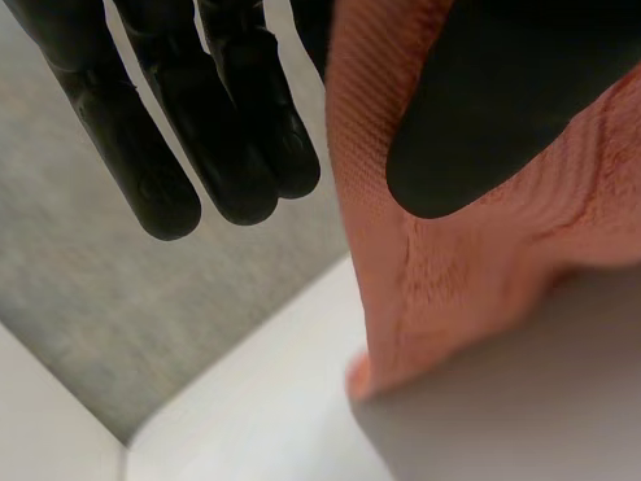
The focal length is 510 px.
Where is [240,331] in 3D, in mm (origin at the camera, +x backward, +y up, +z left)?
(-682, -121, 107)

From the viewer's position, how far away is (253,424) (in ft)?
1.581

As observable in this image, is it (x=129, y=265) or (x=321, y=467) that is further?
(x=129, y=265)

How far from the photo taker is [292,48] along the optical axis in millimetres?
650

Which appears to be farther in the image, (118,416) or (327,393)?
(118,416)

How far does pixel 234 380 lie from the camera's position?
594 mm

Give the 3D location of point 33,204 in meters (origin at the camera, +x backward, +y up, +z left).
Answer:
(-0.584, 0.043, 0.337)

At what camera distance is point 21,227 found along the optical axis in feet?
1.913

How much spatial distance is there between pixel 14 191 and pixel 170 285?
21.2 centimetres

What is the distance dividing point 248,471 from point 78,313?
322mm

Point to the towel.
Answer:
[472, 265]

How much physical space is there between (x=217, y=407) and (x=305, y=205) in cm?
28.0

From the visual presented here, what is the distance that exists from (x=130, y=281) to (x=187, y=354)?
0.122 meters

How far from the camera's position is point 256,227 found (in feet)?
2.197

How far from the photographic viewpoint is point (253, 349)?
2.094 ft

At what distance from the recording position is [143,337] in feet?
2.118

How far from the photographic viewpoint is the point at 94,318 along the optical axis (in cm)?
62.3

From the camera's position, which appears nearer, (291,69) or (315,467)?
(315,467)
